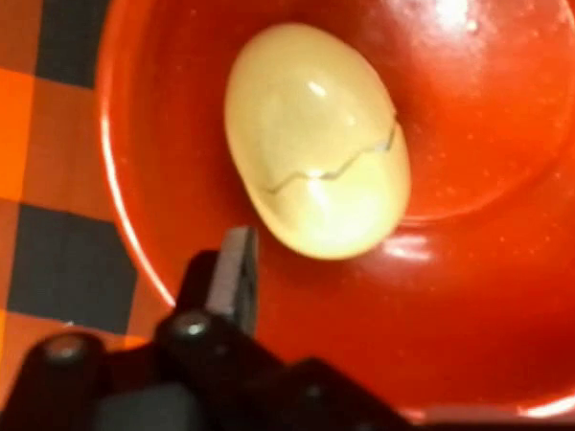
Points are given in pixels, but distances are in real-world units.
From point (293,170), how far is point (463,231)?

Looks like 2.8 inches.

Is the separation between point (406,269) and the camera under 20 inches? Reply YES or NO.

YES

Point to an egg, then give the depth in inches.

(319,141), 6.7 inches

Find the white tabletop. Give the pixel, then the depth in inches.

I can't answer that: there isn't a white tabletop in the photo.

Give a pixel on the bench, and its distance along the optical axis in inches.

No bench in view, so I can't say.

